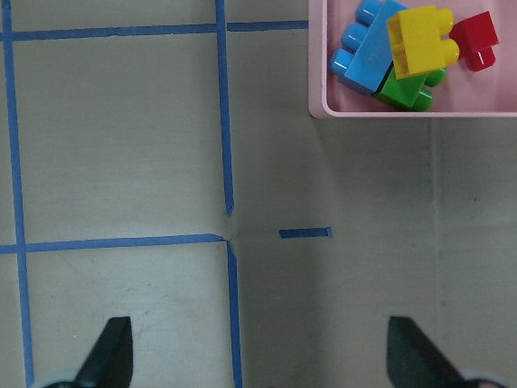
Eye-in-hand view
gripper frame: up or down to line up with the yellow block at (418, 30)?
up
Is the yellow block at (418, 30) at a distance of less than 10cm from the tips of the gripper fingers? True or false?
false
